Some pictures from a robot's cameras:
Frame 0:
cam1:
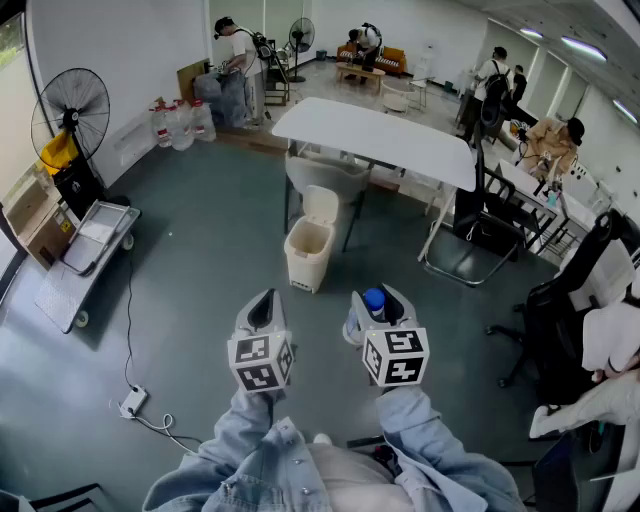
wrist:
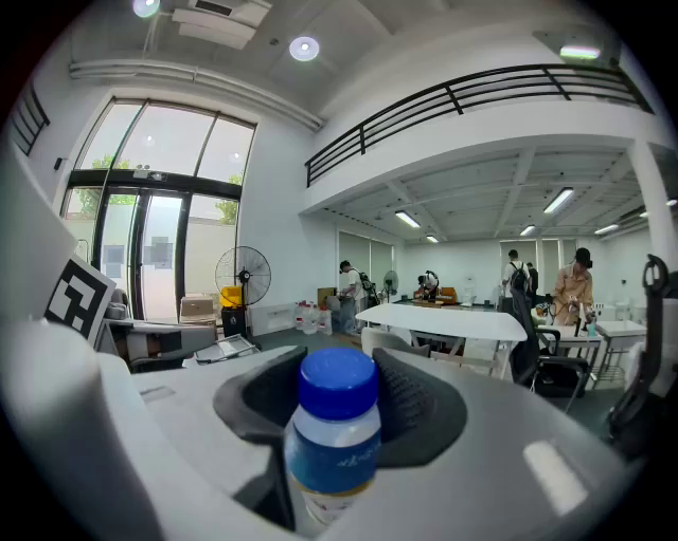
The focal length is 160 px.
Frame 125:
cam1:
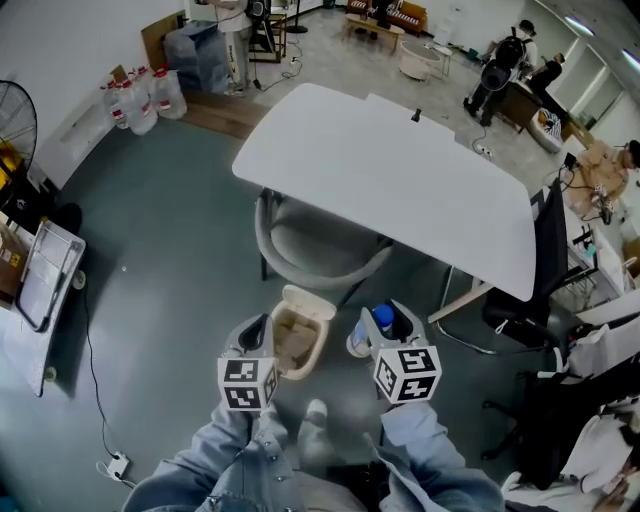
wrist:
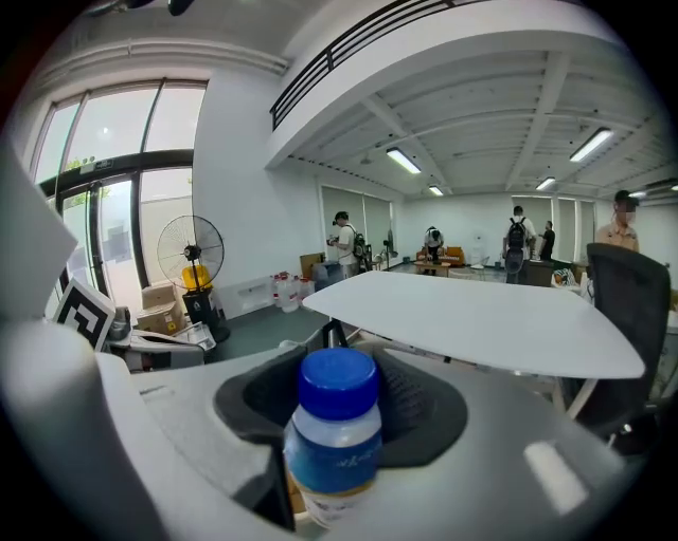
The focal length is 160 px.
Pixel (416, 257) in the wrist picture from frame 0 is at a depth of 6.55 meters.
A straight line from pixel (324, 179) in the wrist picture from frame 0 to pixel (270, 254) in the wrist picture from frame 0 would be 1.76 meters long.
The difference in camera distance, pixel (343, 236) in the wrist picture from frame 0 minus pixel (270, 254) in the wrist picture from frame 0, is 1.68 meters.
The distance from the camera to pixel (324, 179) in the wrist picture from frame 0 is 2.74 meters.
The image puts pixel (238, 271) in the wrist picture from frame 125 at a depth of 2.33 meters.
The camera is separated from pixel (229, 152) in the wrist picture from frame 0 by 2.52 meters.
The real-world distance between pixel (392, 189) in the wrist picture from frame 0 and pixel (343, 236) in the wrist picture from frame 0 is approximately 2.42 meters.
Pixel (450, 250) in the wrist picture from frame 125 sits 5.31 meters from the camera.
